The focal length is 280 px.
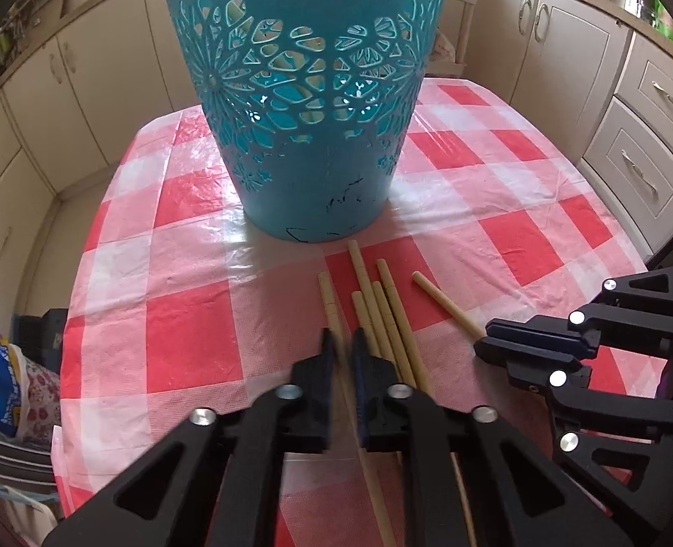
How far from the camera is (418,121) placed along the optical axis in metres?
0.24

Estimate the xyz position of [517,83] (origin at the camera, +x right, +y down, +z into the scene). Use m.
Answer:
(0.591, -0.616, 0.602)

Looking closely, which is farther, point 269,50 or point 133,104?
point 133,104

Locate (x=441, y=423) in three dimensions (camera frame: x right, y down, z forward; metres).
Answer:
(0.029, 0.041, 0.065)

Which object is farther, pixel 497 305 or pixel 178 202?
pixel 178 202

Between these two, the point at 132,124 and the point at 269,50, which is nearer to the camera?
the point at 269,50

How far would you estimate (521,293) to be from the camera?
14.5 cm

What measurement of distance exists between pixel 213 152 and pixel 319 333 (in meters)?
0.18

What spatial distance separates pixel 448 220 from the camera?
0.17 metres

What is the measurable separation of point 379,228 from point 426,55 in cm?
10.5

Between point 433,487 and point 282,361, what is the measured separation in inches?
3.66

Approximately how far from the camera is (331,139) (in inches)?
3.93

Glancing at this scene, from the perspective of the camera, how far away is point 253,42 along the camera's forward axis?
6.0 centimetres

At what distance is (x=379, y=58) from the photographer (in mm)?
75

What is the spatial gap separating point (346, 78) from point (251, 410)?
0.11 metres

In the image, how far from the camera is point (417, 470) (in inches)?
2.00

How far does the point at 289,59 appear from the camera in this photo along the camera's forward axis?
0.220 feet

